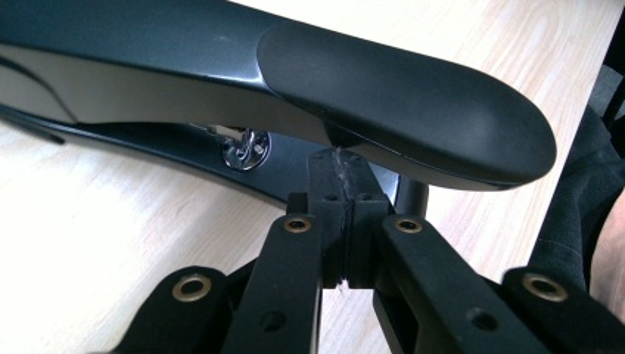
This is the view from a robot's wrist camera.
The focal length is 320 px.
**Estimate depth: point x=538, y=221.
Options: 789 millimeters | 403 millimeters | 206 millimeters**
206 millimeters

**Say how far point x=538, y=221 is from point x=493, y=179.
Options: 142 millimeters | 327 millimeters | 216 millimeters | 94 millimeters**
142 millimeters

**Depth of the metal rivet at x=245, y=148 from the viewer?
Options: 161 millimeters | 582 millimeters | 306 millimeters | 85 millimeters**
161 millimeters

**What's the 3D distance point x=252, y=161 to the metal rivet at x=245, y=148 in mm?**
8 millimeters

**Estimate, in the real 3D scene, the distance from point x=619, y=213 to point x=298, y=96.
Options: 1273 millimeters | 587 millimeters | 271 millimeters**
271 millimeters

